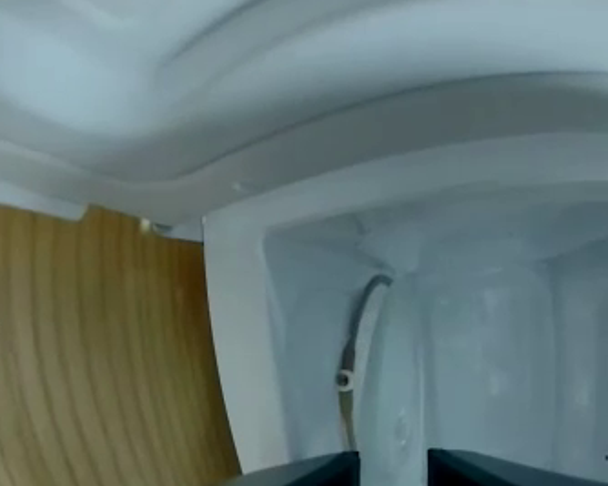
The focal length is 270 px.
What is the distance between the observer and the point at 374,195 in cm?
8.0

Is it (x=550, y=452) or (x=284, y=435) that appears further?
(x=550, y=452)

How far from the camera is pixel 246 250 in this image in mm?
106

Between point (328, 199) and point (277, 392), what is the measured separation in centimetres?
7.0

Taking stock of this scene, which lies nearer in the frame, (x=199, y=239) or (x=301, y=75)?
(x=301, y=75)

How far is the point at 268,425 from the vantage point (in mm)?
92

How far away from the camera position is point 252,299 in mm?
103

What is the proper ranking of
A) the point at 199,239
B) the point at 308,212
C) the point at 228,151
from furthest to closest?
the point at 199,239
the point at 308,212
the point at 228,151

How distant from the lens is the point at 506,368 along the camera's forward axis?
23.8 centimetres

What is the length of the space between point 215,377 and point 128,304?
54 millimetres

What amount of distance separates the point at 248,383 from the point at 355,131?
92 millimetres

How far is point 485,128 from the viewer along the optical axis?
56 millimetres

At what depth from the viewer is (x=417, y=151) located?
7.0 cm

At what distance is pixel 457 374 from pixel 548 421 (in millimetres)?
136

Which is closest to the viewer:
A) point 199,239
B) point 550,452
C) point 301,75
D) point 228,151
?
point 301,75

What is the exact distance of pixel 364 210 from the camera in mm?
86

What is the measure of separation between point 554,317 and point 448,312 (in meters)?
0.127

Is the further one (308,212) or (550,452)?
(550,452)

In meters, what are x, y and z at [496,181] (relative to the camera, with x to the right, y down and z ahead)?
(0.050, -0.020, 0.065)

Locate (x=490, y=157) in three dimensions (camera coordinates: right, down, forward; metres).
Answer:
(0.047, -0.026, 0.064)

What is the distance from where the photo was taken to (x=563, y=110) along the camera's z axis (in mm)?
43

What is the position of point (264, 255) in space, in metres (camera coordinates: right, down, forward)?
(-0.014, 0.004, 0.104)

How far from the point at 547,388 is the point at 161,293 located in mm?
378
